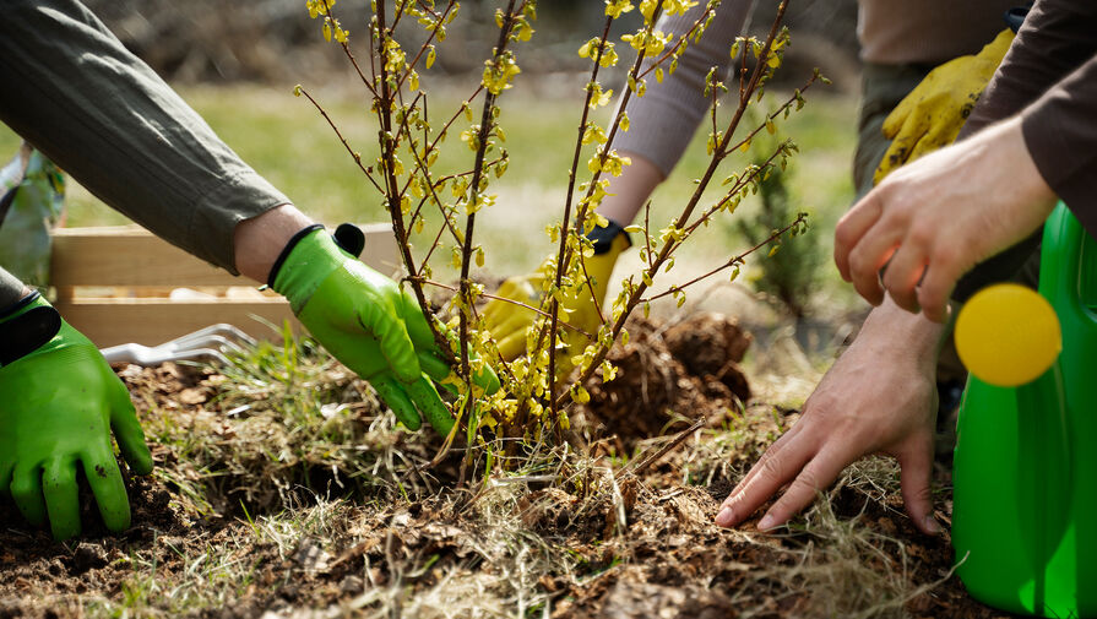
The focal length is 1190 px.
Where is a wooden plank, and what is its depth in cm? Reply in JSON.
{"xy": [166, 258], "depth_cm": 137.7}
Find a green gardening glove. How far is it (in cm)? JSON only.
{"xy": [369, 326], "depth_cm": 100.9}
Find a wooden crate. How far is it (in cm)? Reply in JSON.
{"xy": [166, 286], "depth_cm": 138.6}
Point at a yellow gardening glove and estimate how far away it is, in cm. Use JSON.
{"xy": [939, 106], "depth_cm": 101.9}
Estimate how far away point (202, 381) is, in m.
1.20
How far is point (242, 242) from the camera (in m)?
1.06
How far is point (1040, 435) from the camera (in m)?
0.82
